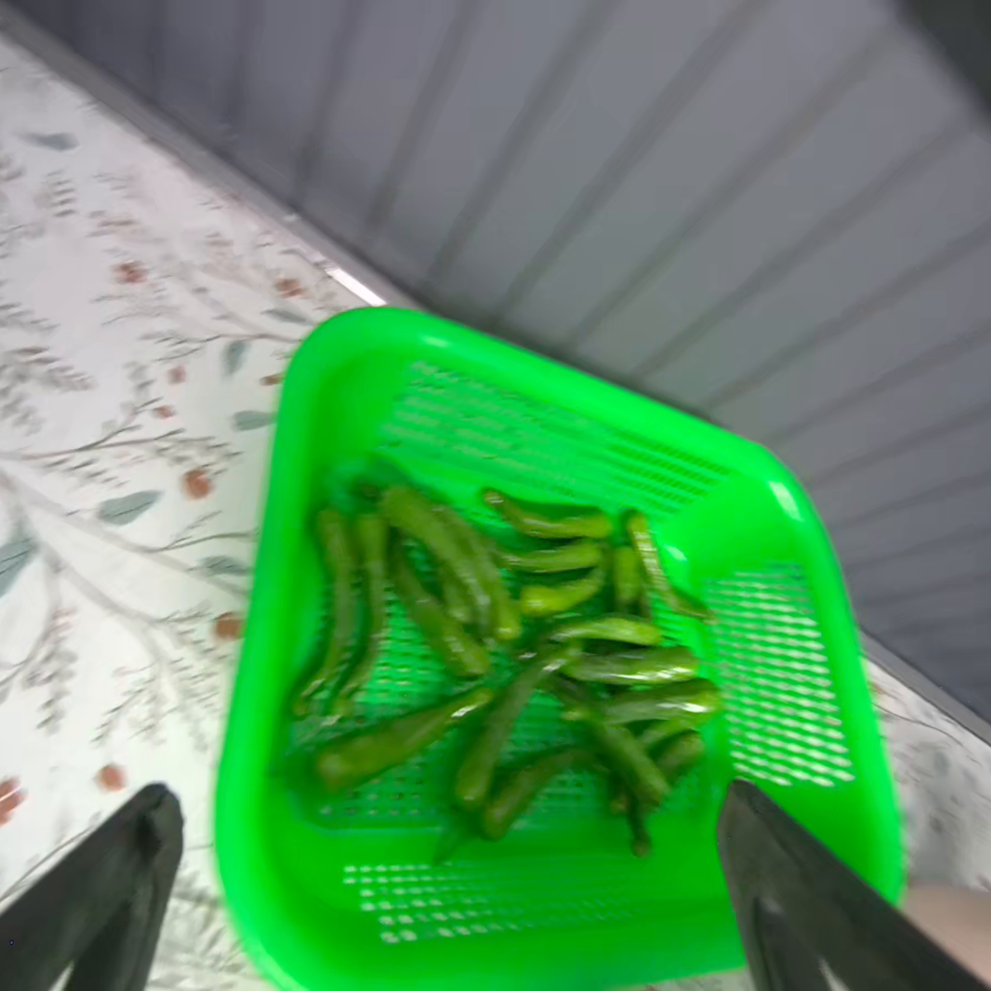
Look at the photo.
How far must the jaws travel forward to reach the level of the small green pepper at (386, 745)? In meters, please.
about 0.128 m
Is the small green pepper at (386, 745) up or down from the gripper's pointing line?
down
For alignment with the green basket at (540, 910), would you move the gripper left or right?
right
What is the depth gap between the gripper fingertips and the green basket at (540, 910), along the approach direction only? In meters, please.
about 0.074 m
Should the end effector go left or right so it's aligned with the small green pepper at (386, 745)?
left
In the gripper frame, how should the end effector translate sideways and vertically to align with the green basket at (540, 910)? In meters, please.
right 0.042 m, then down 0.167 m
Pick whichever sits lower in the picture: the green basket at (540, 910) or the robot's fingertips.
the green basket at (540, 910)
